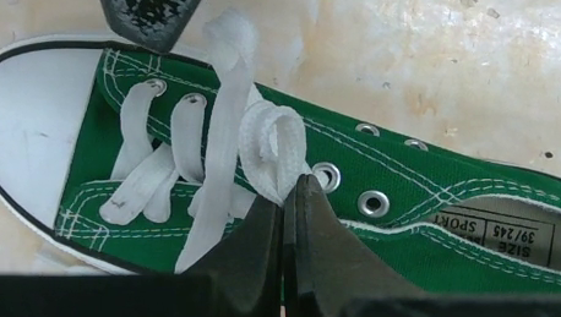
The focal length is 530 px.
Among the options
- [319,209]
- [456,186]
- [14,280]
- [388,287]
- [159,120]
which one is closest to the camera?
[14,280]

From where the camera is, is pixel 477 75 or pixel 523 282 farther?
pixel 477 75

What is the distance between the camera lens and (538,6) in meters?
0.218

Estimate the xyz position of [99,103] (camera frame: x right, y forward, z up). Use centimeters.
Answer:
(-6.5, 19.0, 2.0)

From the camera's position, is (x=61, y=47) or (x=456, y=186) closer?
(x=456, y=186)

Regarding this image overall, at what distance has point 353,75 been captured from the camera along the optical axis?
22.5 cm

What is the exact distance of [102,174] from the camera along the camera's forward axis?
7.58 inches

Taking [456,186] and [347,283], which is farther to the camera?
[456,186]

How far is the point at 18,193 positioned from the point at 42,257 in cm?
4.6

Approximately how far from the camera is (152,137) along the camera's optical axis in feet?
0.595

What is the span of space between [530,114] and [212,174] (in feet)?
0.454

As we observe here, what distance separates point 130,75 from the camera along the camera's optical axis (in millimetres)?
189

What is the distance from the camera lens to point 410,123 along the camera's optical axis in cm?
22.2

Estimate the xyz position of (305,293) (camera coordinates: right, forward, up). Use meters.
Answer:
(0.004, 0.077, -0.019)

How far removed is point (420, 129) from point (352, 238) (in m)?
0.130

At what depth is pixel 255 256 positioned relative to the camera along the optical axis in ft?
0.299

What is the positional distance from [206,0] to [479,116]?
12.9 centimetres

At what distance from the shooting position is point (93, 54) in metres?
0.196

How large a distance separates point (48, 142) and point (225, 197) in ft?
0.249

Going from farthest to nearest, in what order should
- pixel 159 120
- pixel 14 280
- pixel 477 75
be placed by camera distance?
1. pixel 477 75
2. pixel 159 120
3. pixel 14 280

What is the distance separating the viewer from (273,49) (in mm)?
229

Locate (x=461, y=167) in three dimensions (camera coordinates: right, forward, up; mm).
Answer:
(54, 158, -2)

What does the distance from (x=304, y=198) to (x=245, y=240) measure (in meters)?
0.031
